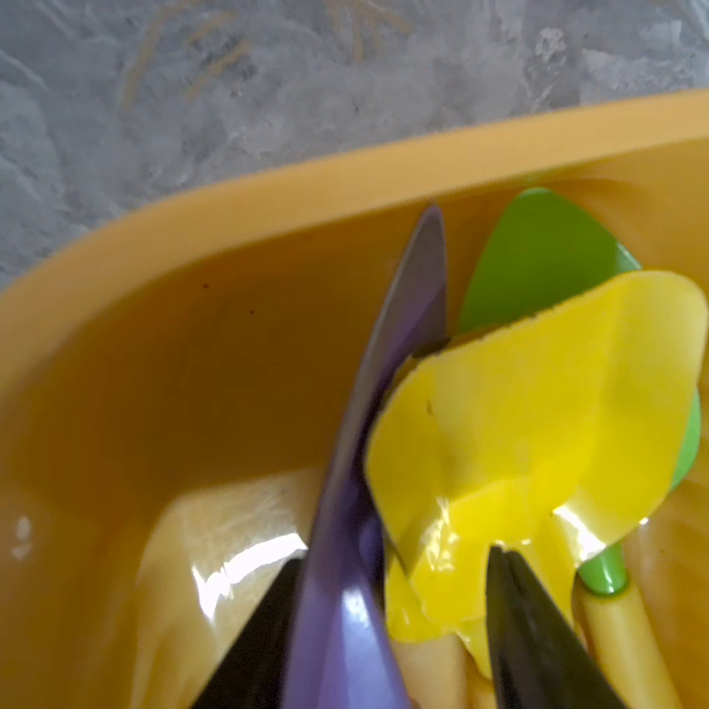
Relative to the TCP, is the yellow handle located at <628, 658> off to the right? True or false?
true
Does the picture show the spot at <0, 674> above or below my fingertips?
below
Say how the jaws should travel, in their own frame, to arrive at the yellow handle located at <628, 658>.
right 61 mm, down 50 mm, forward 11 mm
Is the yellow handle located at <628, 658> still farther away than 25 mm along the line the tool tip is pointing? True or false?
false
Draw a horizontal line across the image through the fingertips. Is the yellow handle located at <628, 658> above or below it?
below
